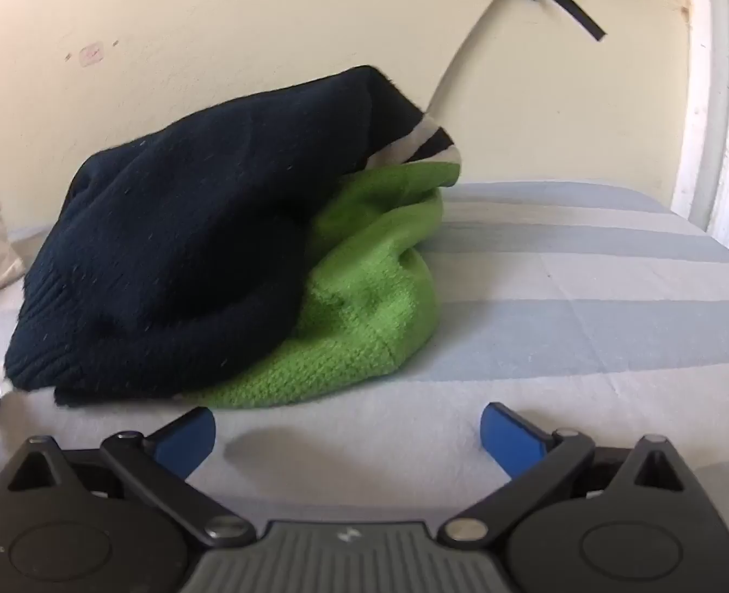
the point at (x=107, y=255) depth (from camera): 6.2in
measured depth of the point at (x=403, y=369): 6.8in
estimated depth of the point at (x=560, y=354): 6.9in
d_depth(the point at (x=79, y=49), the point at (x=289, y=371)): 7.7in
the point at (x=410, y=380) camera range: 6.5in
